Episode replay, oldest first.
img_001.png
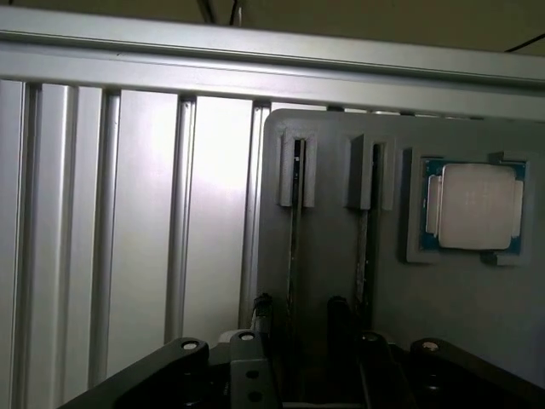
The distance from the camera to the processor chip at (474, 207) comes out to 16.2 cm.
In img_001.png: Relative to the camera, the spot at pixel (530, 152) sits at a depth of 16.8 cm.
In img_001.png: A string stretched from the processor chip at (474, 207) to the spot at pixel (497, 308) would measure 6.1 cm.
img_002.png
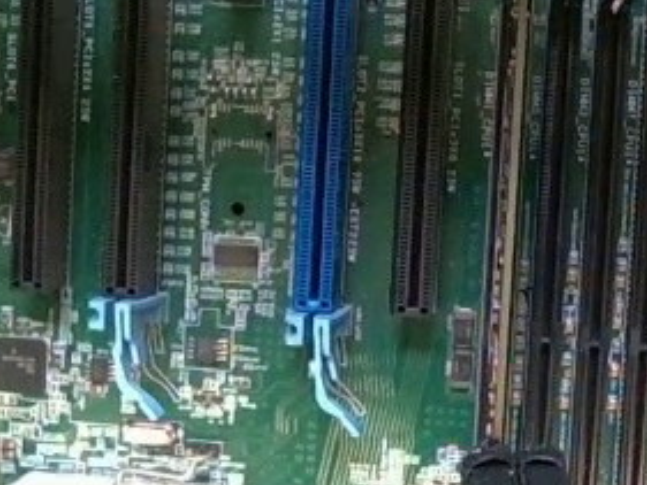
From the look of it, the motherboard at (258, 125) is 19.9 cm from the camera.
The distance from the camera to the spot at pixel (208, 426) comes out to 20.5 cm.
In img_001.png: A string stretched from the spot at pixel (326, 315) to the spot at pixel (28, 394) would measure 16.5 cm.
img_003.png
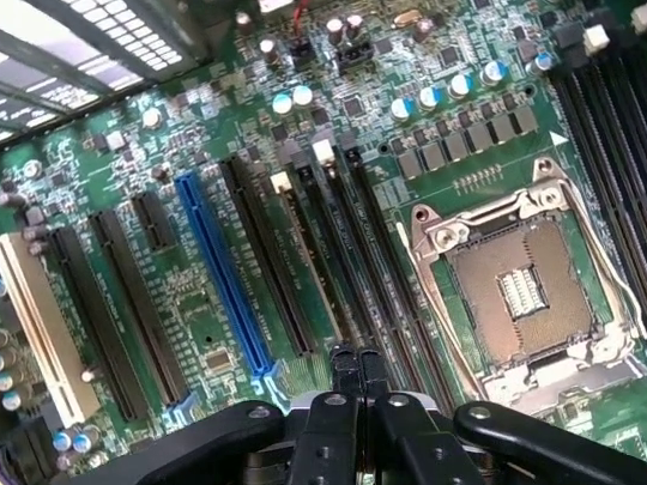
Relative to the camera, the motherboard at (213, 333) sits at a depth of 21.0 cm.
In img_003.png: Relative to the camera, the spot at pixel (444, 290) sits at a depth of 20.5 cm.
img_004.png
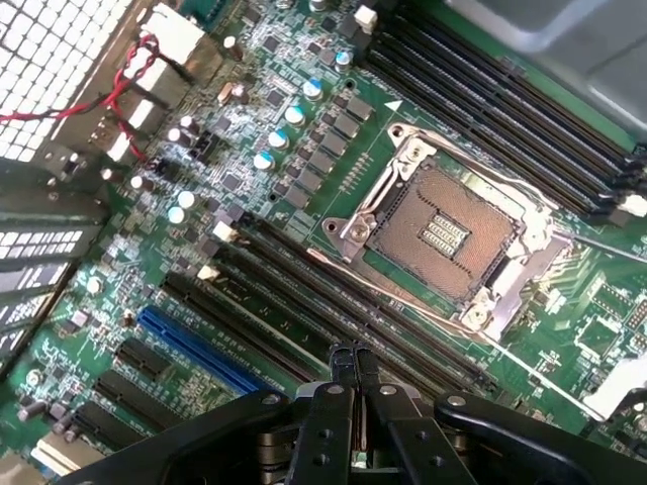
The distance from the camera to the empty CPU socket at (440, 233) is 19.4 cm.
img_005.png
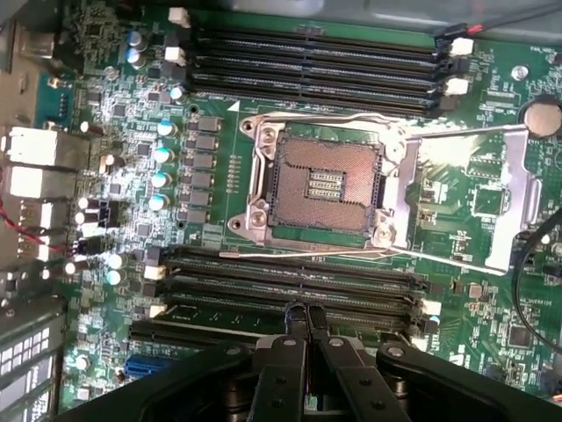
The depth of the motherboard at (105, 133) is 19.9 cm.
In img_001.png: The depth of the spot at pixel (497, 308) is 17.8 cm.
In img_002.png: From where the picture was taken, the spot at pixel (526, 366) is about 18.9 cm away.
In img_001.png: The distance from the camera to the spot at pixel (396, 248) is 17.3 cm.
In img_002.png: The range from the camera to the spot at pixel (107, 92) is 20.5 cm.
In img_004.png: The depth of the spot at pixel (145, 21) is 16.5 cm.
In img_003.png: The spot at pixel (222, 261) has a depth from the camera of 19.7 cm.
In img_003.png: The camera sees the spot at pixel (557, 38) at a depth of 19.3 cm.
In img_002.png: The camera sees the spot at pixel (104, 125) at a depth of 20.5 cm.
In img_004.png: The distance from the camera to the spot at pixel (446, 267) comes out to 19.3 cm.
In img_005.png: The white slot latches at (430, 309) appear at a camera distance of 17.8 cm.
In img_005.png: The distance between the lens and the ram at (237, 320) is 18.7 cm.
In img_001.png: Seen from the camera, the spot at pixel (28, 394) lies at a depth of 17.8 cm.
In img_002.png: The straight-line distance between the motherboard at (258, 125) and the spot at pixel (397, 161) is 3.1 cm.
